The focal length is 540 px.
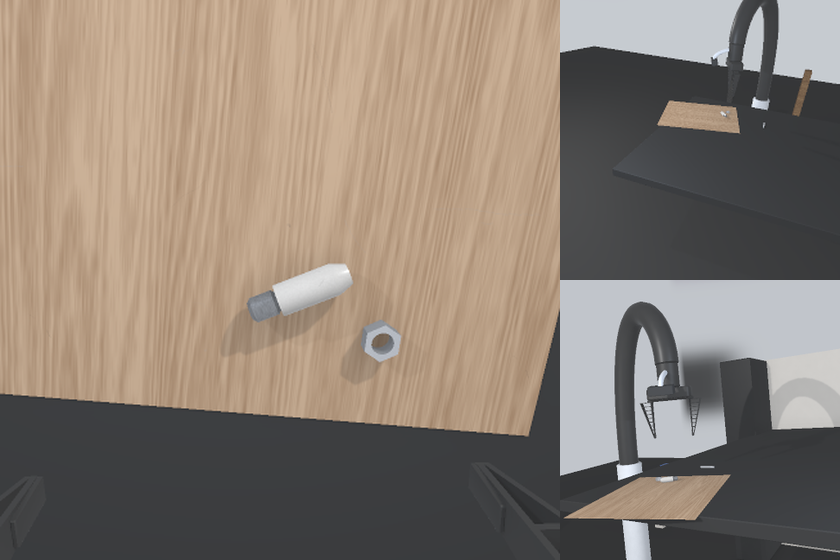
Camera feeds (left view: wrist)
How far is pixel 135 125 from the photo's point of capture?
0.230 meters

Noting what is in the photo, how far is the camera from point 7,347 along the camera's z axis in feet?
0.829

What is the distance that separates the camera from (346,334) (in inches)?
10.31

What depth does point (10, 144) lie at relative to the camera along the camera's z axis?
228 millimetres

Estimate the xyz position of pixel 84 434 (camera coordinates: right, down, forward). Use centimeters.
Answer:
(-9.9, 7.9, 26.8)

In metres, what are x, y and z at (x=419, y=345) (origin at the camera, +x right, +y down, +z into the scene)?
(0.068, 0.031, 0.266)

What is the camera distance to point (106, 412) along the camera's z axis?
0.873 ft

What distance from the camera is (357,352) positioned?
0.265m

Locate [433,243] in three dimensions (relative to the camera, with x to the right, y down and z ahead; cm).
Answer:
(7.1, -1.7, 25.3)

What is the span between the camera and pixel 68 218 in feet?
0.782

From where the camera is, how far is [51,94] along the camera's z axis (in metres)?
0.224

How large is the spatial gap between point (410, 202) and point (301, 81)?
2.87 inches

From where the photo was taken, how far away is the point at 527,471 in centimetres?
28.9
